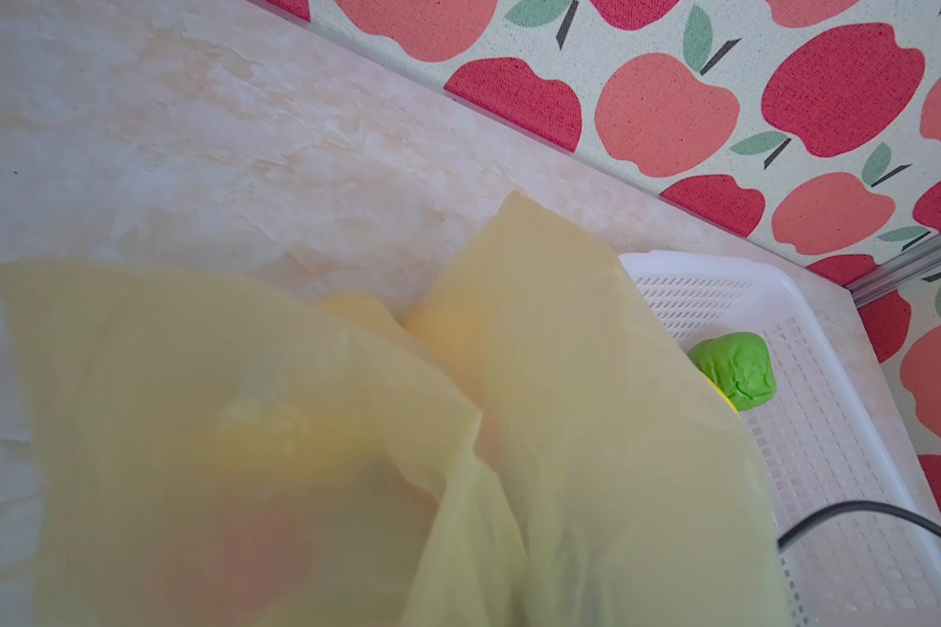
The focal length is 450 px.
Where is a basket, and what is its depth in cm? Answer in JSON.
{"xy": [883, 620], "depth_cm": 39.8}
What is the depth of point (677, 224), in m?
0.605
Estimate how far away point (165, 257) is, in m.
0.295
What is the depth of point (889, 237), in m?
0.718
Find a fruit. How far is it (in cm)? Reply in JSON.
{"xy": [499, 84], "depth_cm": 52.6}
